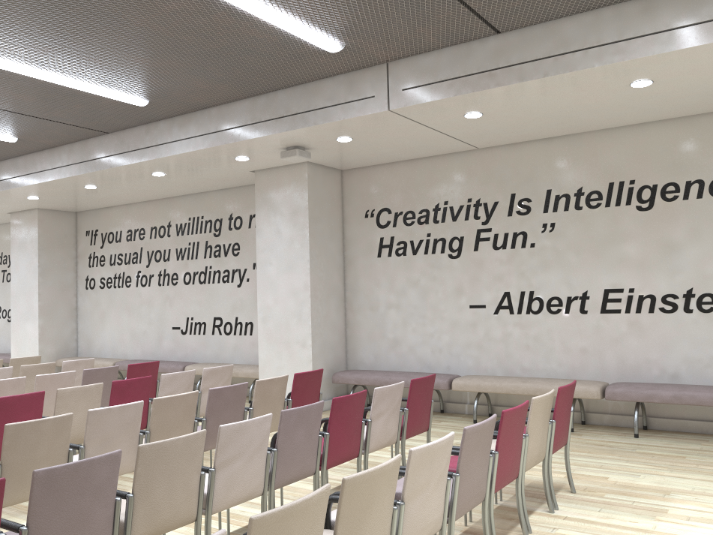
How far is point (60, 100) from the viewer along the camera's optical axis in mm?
7840

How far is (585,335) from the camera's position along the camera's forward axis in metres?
8.04

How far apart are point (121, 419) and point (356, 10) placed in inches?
148

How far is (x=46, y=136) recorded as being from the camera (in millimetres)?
9498

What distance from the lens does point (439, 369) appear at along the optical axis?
910 centimetres

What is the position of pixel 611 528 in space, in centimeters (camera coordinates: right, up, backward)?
(170, -174, -445)

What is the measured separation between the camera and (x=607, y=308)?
26.0 feet

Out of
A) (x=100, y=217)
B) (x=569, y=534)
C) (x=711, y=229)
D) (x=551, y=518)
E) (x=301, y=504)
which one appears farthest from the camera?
(x=100, y=217)

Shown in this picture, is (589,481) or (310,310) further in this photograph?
(310,310)

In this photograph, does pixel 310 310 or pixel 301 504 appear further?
pixel 310 310

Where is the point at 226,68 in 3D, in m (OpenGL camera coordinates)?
(-1.36, 2.07, -6.92)

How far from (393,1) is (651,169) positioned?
155 inches

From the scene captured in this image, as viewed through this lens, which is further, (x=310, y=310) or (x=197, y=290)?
(x=197, y=290)

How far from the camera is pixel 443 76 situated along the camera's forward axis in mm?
6519

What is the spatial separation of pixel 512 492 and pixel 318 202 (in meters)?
5.35

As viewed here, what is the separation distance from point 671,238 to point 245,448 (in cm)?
574

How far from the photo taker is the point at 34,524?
2.85 metres

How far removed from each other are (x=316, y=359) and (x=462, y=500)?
587cm

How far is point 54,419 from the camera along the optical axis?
13.7 ft

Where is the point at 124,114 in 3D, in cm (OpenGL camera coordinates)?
(-297, 196, -848)

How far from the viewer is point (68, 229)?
13616 millimetres

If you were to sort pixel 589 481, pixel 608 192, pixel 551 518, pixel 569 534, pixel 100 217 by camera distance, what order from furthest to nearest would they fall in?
pixel 100 217 > pixel 608 192 > pixel 589 481 > pixel 551 518 > pixel 569 534

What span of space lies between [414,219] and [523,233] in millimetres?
1591
